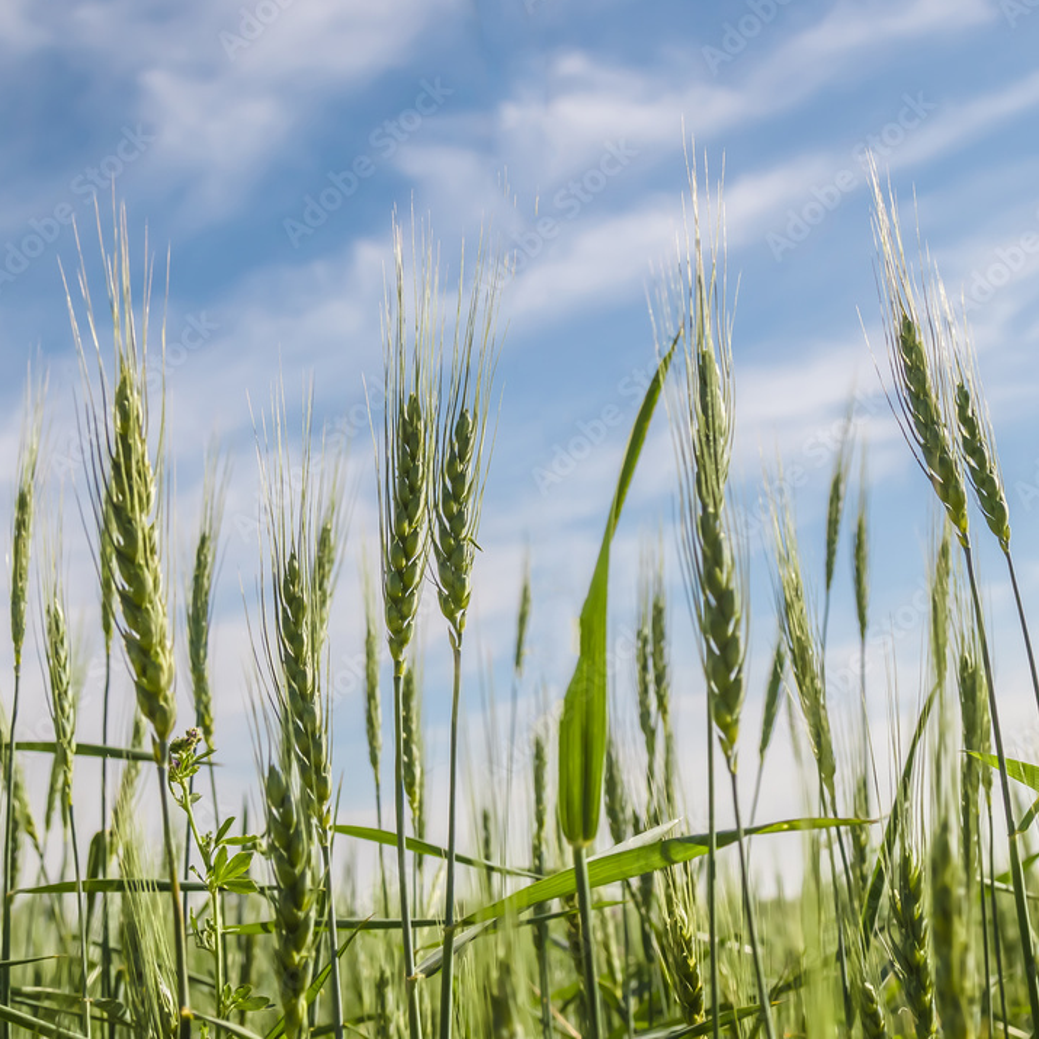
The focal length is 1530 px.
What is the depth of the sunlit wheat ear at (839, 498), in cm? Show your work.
Edge pixels: (851, 401), (824, 581)
Actual span ≈ 8.2 cm
Span in pixels = √((851 - 824)² + (581 - 401)²) = 182 px
Depth = focal length × actual span / span in pixels = 1530 × 8.2 / 182 = 68.9 cm
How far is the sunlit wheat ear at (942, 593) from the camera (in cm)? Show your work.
Edge pixels: (943, 522), (936, 678)
Actual span ≈ 3.9 cm
Span in pixels = √((943 - 936)² + (678 - 522)²) = 156 px
Depth = focal length × actual span / span in pixels = 1530 × 3.9 / 156 = 38.2 cm
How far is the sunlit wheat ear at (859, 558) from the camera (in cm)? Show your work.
Edge pixels: (863, 447), (862, 644)
Actual span ≈ 8.6 cm
Span in pixels = √((863 - 862)² + (644 - 447)²) = 197 px
Depth = focal length × actual span / span in pixels = 1530 × 8.6 / 197 = 66.8 cm
